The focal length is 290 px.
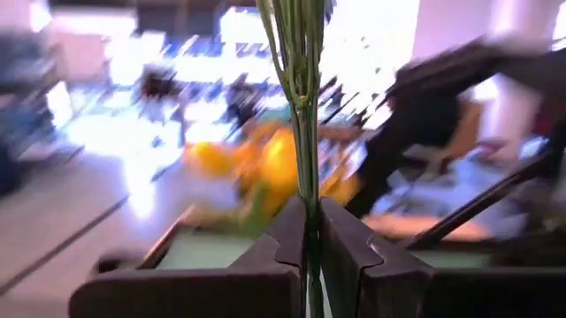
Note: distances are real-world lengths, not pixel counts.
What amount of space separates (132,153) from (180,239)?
12.299 feet

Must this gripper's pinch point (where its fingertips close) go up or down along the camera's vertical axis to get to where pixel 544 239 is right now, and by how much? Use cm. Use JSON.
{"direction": "down", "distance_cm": 12.4}

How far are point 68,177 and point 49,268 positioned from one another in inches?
65.41

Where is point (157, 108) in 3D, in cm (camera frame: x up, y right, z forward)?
(70.7, -168.6, 375.3)

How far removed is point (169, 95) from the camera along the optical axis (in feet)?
12.220

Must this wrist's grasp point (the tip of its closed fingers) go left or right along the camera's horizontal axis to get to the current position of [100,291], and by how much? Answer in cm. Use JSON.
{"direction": "left", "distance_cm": 3.3}

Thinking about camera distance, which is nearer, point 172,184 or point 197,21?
point 172,184

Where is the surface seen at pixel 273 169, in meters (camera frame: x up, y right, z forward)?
(-0.006, -0.010, 0.232)

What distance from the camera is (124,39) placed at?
3.594 m

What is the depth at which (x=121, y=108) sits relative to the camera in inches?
147.59

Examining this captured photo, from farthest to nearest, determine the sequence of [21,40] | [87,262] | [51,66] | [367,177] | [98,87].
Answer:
1. [98,87]
2. [51,66]
3. [21,40]
4. [87,262]
5. [367,177]

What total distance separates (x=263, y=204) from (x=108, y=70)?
427.0 centimetres

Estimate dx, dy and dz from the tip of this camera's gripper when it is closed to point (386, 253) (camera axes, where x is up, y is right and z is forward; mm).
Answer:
(-1, 12, -46)

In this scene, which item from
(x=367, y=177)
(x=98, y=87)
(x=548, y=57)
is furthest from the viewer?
(x=98, y=87)

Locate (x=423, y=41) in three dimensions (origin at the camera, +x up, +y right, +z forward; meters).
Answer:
(1.401, 1.591, 3.289)

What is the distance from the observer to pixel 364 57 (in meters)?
3.173

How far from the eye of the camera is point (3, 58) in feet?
9.034

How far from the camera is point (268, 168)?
23.4 cm

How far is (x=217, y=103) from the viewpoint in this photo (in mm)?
3740

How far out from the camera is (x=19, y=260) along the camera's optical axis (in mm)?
1785

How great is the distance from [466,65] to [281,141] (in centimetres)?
23.6

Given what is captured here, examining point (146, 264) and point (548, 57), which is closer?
point (548, 57)

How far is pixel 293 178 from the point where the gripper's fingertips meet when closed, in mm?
127

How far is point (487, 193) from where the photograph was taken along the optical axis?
526mm

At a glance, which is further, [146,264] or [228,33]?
[228,33]

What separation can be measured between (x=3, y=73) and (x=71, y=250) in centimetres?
216.8

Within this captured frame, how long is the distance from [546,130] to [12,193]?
3707 millimetres
